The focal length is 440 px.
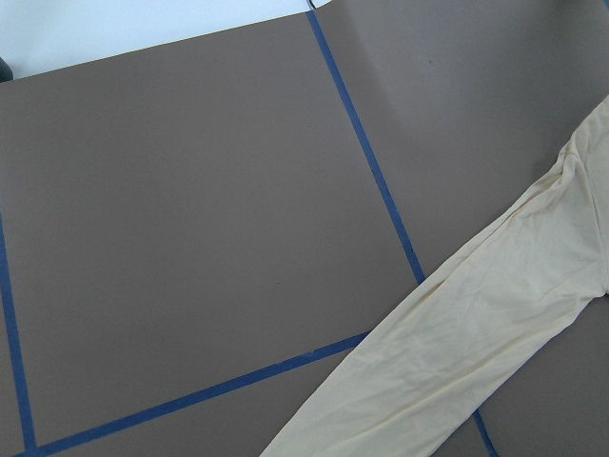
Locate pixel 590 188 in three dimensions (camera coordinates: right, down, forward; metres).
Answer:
(0.320, -0.047, 0.495)

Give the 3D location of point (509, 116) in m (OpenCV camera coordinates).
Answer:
(0.244, -0.137, 0.528)

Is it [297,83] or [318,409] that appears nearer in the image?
[318,409]

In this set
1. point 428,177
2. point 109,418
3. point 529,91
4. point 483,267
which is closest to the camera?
point 109,418

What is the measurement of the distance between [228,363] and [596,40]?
604mm

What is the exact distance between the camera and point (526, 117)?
530mm

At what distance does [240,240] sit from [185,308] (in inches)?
3.47

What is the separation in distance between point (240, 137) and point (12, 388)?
33.4 cm

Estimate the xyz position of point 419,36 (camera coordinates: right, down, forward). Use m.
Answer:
(0.144, -0.245, 0.557)

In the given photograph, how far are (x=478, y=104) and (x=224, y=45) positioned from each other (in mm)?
314

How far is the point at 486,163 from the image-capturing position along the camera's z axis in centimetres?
50.8

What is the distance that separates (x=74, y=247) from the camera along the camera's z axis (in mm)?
452

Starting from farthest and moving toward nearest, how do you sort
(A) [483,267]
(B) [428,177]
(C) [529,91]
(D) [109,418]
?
(C) [529,91] → (B) [428,177] → (A) [483,267] → (D) [109,418]

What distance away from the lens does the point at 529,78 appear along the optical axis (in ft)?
1.795

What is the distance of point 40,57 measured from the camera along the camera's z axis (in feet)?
2.054

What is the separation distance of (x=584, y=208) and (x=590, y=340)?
14.2cm

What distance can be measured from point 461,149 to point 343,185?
148 mm

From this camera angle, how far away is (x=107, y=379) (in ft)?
1.366

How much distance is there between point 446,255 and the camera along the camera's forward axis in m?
0.472

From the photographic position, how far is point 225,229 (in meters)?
0.467

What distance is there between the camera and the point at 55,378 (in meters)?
0.414

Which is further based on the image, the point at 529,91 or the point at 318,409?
the point at 529,91
